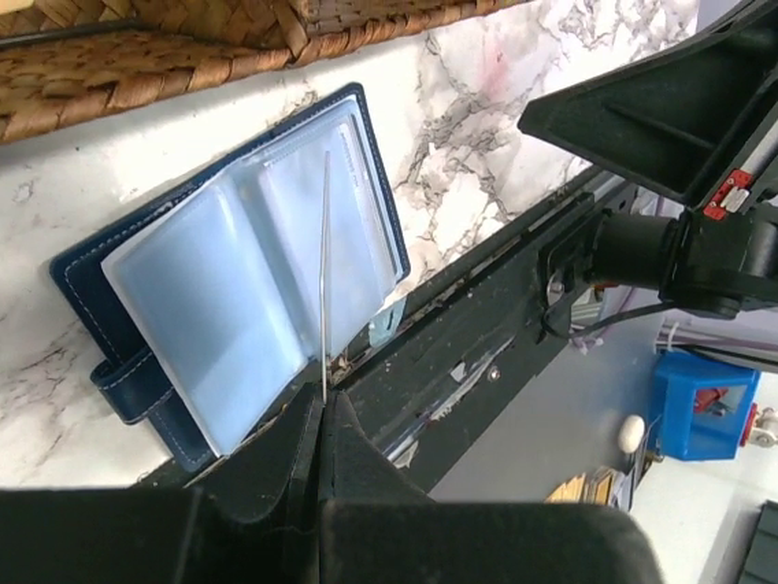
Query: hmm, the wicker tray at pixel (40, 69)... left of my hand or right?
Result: Left.
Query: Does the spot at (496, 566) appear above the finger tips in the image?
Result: No.
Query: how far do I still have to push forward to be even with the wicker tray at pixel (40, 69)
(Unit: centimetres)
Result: 5.1 centimetres.
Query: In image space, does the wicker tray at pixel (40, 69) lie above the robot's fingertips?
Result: Yes.
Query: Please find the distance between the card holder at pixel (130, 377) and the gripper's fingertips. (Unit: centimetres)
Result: 7.4 centimetres.
